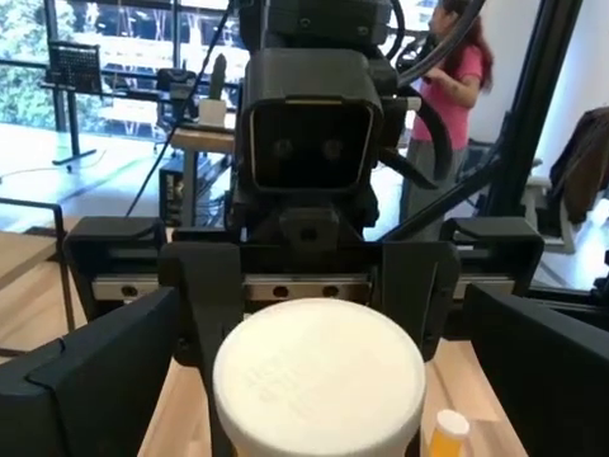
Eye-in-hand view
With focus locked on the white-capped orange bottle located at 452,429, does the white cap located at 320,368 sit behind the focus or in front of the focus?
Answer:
in front of the focus
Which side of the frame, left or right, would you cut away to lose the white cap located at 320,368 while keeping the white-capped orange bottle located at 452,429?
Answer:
left
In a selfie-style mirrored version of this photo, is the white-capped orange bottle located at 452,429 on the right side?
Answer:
no
